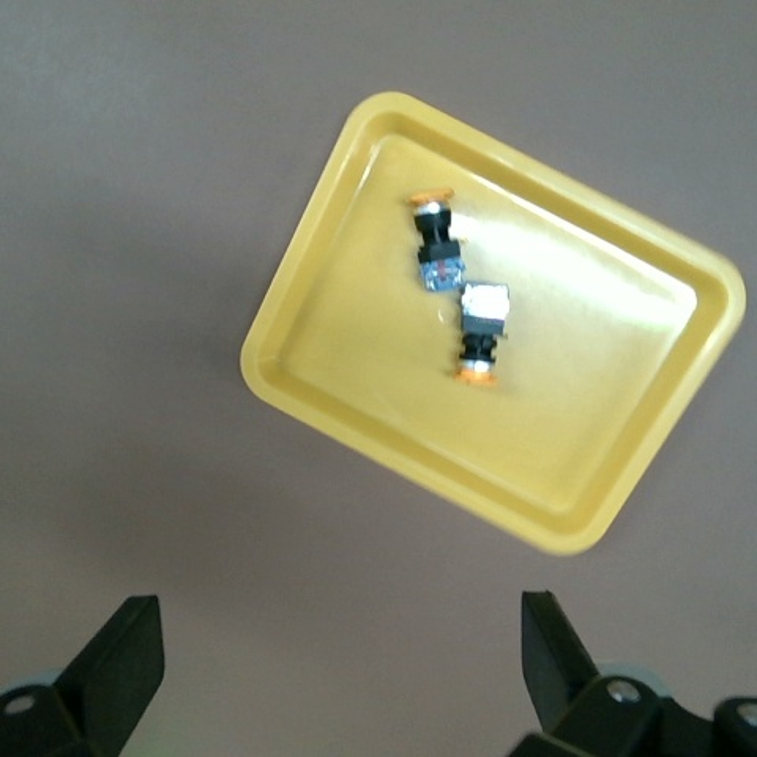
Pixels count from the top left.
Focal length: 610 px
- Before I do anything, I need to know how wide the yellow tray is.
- ~0.33 m
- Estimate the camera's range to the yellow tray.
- ~0.49 m
